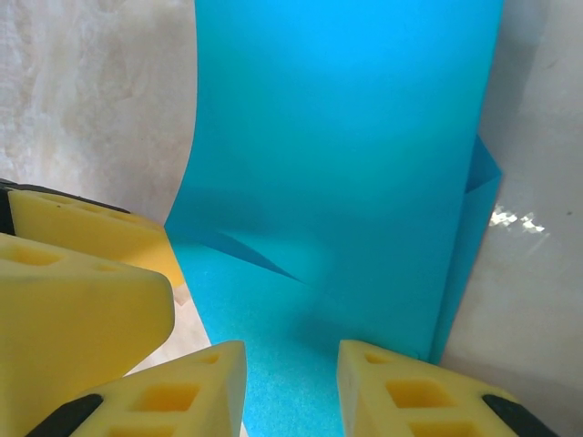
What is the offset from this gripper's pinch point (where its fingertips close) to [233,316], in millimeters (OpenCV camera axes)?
(-20, -5, 23)

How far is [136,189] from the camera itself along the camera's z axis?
0.523ft

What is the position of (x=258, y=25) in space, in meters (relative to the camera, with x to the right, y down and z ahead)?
(-0.010, -0.058, 0.104)

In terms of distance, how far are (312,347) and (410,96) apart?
6.7cm

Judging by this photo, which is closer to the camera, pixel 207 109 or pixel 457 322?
pixel 457 322

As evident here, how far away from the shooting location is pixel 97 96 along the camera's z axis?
7.05 inches

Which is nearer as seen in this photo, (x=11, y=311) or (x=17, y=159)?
(x=11, y=311)

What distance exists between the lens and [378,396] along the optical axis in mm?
63

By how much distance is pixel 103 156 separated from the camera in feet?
0.58

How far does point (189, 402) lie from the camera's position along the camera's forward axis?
0.230 feet

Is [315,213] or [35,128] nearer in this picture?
[315,213]

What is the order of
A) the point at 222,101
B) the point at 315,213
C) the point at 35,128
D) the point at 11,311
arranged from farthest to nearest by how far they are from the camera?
the point at 35,128 > the point at 222,101 > the point at 315,213 > the point at 11,311

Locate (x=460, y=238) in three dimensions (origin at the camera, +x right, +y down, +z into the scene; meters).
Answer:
(0.035, 0.003, 0.074)

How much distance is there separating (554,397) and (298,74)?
92mm

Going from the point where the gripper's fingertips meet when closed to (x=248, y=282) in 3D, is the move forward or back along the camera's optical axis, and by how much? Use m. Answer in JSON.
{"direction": "forward", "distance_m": 0.018}

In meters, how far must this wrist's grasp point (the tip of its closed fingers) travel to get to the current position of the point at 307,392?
0.01

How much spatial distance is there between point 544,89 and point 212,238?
98 millimetres

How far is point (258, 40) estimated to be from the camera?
0.10m

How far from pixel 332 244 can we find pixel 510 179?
42mm

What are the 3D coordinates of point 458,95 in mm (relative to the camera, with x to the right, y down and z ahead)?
(34, -26, 71)

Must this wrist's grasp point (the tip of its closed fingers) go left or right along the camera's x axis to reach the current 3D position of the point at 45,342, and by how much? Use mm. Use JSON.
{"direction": "left", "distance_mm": 47}

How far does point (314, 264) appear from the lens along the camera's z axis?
9.5cm

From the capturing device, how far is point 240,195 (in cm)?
11.2

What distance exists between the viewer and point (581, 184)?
2.50 inches

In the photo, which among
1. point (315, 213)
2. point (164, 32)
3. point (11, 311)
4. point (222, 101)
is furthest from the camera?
point (164, 32)

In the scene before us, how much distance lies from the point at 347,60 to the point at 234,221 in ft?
0.19

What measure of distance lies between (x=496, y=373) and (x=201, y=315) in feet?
0.30
